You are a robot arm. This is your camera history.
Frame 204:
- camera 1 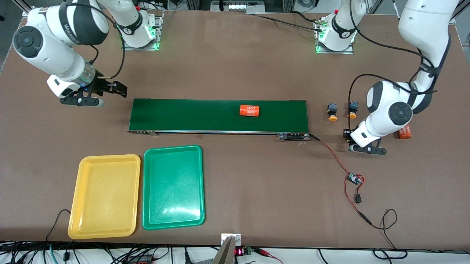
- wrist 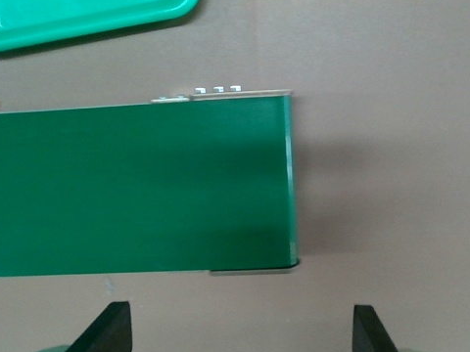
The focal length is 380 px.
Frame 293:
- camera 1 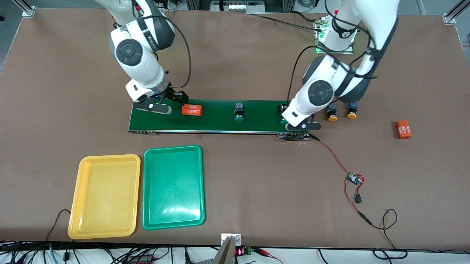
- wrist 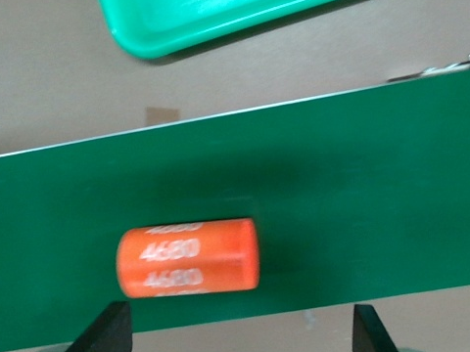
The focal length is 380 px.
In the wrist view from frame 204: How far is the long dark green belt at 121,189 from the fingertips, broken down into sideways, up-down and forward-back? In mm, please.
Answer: left by 115, up by 30, forward by 165
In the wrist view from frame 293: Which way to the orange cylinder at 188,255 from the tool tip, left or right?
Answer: left
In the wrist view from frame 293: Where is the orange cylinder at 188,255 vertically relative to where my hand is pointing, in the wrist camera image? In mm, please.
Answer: up by 6
